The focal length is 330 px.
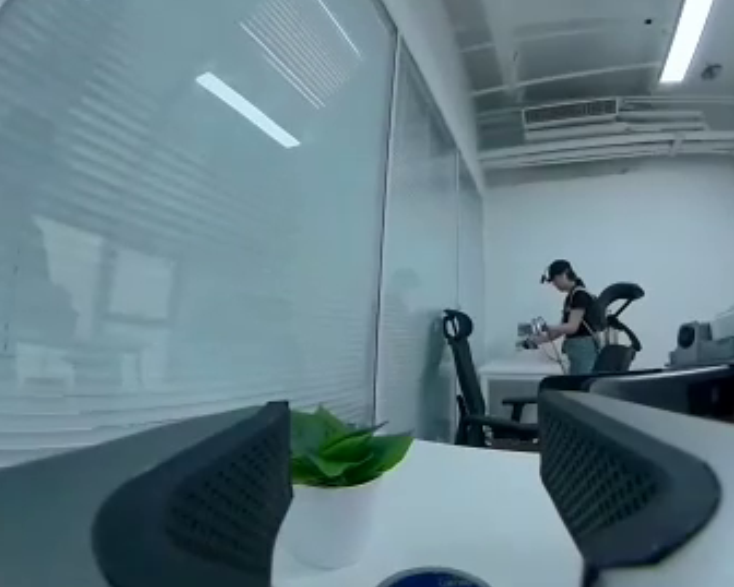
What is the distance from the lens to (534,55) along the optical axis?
221.3 cm

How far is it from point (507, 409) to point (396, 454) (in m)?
2.487

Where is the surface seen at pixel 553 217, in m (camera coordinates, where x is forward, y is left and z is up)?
(2.957, -1.903, 0.737)

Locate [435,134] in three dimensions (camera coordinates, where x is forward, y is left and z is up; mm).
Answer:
(1749, -396, 935)

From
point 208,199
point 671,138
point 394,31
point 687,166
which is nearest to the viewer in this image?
point 208,199

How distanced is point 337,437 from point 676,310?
3520mm

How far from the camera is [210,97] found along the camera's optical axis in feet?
1.705

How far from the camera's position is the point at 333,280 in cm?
90.3

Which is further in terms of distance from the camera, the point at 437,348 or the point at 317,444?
the point at 437,348

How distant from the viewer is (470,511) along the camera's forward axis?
404mm

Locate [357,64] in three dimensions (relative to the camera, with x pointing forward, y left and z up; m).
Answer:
(0.966, 0.052, 0.787)

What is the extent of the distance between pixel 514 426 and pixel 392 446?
118.2 cm

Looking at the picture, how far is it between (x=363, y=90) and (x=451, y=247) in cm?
119.3

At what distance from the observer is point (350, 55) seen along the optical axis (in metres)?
0.930

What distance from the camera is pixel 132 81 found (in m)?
0.389

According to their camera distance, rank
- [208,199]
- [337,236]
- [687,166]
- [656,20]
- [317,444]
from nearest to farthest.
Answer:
[317,444] < [208,199] < [337,236] < [656,20] < [687,166]

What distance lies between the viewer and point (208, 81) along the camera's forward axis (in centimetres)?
50.9

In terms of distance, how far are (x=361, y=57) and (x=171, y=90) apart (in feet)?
2.624

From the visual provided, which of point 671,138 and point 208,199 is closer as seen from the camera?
point 208,199

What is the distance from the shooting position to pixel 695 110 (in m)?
1.930

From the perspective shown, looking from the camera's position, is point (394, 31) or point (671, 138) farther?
point (671, 138)

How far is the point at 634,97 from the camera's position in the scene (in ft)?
6.969

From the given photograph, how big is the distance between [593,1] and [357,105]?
93.42 inches
